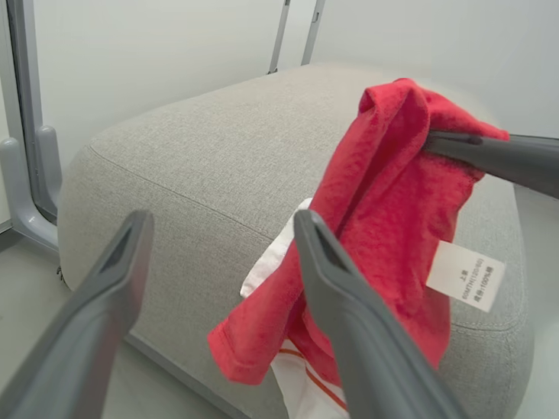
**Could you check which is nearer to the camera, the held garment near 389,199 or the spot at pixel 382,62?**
the held garment near 389,199

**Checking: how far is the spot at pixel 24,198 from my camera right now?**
0.653 meters

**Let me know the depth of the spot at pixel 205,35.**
0.999 meters

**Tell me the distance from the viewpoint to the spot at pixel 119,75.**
0.769 meters

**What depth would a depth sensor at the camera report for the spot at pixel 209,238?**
0.369 meters

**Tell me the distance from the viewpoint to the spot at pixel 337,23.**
1.368 meters

